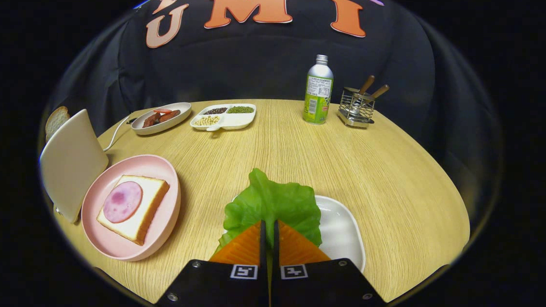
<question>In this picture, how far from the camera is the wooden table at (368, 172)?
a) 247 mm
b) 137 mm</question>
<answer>a)</answer>
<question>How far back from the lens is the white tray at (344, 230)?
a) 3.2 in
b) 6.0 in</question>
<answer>b)</answer>
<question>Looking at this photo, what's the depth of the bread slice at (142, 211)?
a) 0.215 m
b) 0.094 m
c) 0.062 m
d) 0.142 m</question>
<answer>d)</answer>
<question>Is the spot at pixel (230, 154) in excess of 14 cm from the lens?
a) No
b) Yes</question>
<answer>b)</answer>
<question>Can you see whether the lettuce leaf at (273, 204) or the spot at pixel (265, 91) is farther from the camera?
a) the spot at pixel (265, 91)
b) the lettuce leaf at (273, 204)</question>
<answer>a)</answer>
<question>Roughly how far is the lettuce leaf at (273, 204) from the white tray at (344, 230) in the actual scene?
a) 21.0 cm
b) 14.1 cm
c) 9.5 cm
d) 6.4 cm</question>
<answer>c)</answer>
